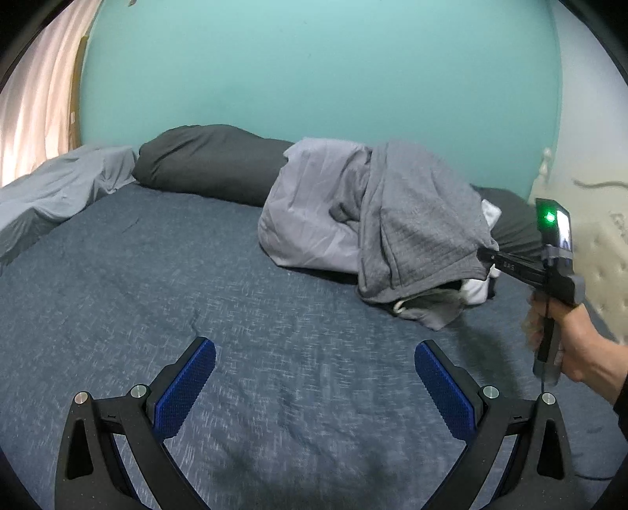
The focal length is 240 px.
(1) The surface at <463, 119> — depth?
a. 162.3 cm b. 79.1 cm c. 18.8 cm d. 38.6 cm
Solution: b.
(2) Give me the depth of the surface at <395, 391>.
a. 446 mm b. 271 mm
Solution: b.
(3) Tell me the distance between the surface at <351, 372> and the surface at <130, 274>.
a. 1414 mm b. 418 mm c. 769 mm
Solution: b.
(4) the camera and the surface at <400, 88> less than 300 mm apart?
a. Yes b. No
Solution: b.
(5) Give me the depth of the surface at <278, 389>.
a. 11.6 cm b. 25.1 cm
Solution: b.
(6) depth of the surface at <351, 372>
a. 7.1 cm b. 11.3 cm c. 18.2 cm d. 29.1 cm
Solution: d.
